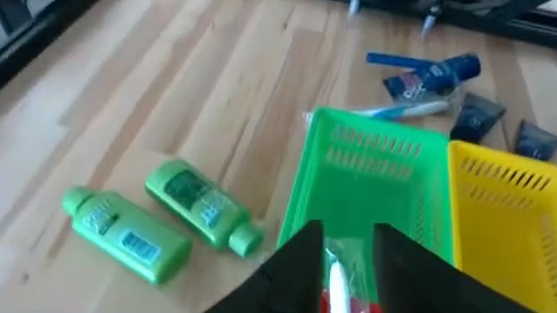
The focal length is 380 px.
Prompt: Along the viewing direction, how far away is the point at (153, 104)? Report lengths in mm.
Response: Around 391 millimeters

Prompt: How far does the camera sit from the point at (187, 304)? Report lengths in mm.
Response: Around 263 millimeters

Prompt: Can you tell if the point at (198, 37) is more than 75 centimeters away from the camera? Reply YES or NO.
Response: NO

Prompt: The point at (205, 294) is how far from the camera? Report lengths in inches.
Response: Around 11 inches

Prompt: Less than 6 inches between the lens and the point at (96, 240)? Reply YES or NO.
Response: NO

